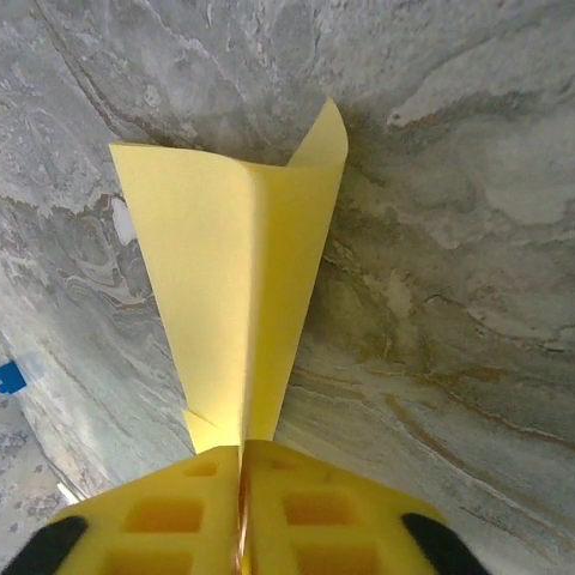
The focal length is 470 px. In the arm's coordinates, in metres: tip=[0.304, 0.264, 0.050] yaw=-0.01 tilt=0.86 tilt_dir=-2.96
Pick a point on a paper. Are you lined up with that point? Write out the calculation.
Paper: pixel (240, 276)
Going straight down, the gripper lands at: (352, 379)
Error right in the picture ≈ -0.031 m
Error up in the picture ≈ 0.019 m
Picture right, in the arm's axes = (cos(yaw), sin(yaw)) = (cos(-0.01), sin(-0.01)) = (1.000, -0.010)
Picture up, in the arm's axes = (-sin(yaw), cos(yaw)) = (0.010, 1.000)
Move = error right × picture right + error up × picture up = -0.031 × (1.000, -0.010) + 0.019 × (0.010, 1.000) = (-0.031, 0.019) m
Target = tip + move = (0.304, 0.264) + (-0.031, 0.019) = (0.273, 0.283) m
Distance to move = √((-0.031)² + 0.019²) = 0.036 m
Lined up (within 0.02 m)? 0.036 ≥ 0.02, so no
